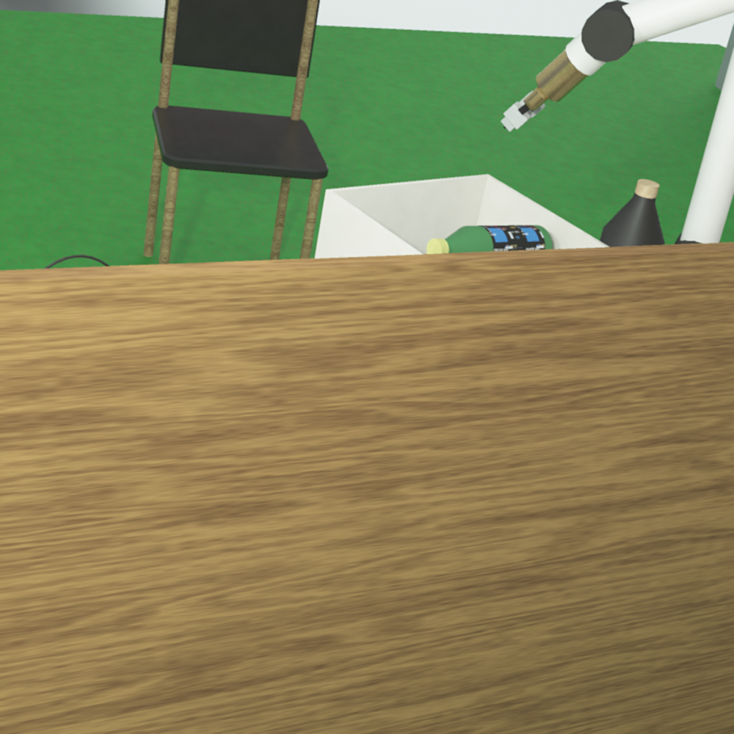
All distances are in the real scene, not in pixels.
The spot at pixel <134, 665> to the spot at pixel <131, 586>, how far?
0.10 m.
Which has more distance from the camera: the spot at pixel <652, 3> or the spot at pixel <198, 551>?
The spot at pixel <652, 3>.
Need the farther of the spot at pixel <131, 586> and the spot at pixel <594, 45> from the camera.
The spot at pixel <594, 45>.
Along the viewing direction, how far away is the spot at pixel <134, 665>?
1.32 m.
Camera-to-spot at pixel <420, 231> range?
2.01 m.
